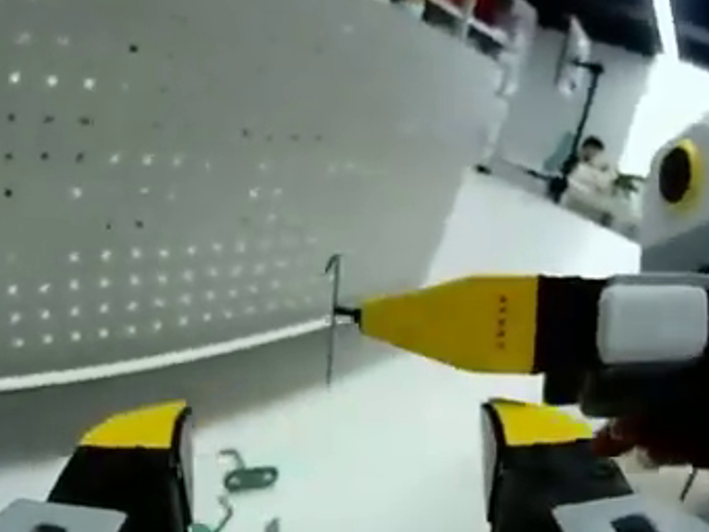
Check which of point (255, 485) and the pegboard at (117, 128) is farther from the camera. Probably point (255, 485).
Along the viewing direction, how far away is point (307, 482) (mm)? About 333 mm from the camera.
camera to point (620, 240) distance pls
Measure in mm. 1638 mm.
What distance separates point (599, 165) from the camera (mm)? It's 4109 mm away.
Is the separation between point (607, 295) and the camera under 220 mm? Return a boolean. true
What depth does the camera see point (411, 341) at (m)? I'd say 0.120 m.
